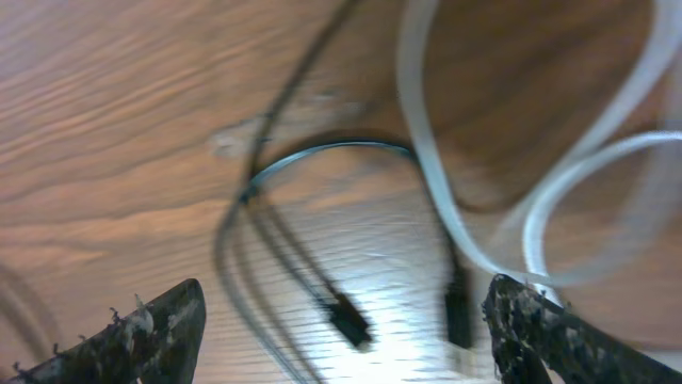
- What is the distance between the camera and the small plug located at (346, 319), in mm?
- It's 170 mm away.
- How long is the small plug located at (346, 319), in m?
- Maybe 0.024 m.
